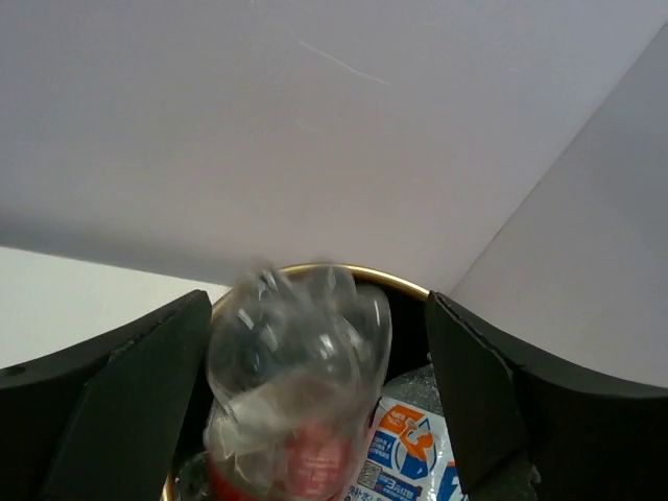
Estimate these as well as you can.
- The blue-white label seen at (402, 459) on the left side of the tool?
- No
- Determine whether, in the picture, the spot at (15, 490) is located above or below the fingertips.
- Below
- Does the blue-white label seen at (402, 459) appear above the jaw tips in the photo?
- No
